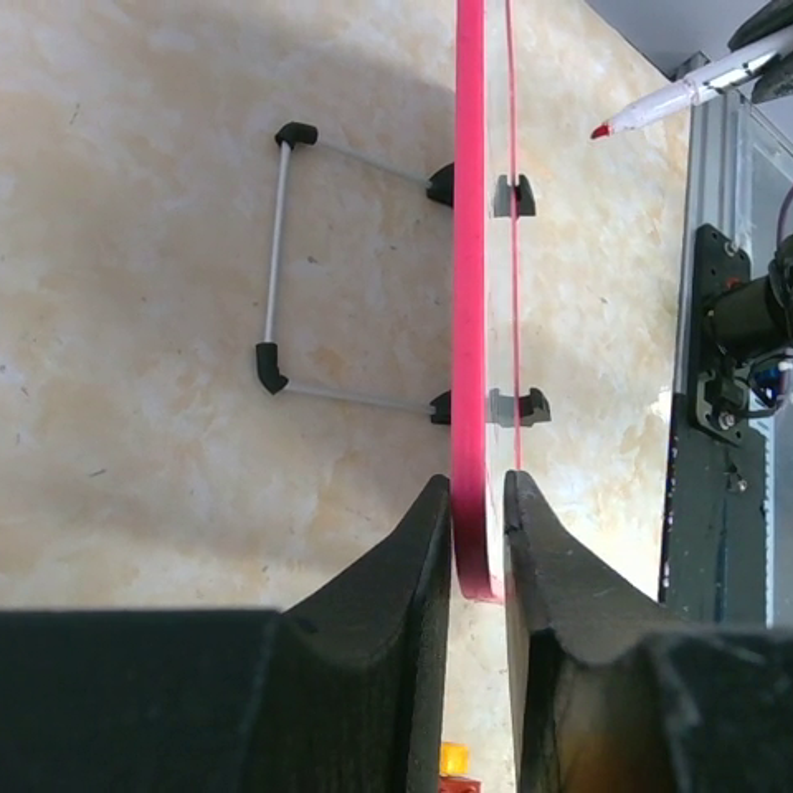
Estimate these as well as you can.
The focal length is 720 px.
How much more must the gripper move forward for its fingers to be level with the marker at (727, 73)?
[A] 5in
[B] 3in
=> A
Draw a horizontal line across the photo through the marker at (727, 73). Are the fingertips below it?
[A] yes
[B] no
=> A
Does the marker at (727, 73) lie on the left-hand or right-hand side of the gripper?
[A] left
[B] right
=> B
